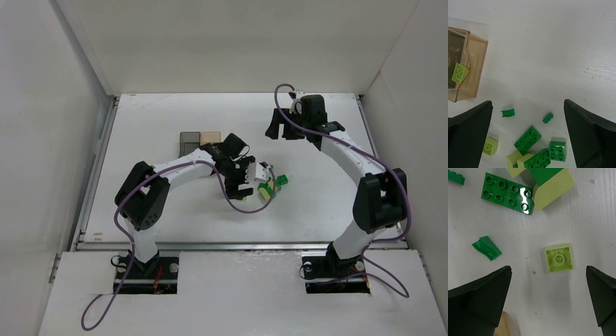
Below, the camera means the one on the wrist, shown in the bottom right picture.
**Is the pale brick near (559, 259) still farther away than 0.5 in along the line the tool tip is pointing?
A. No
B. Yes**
B. Yes

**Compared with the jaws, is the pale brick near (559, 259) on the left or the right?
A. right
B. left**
A. right

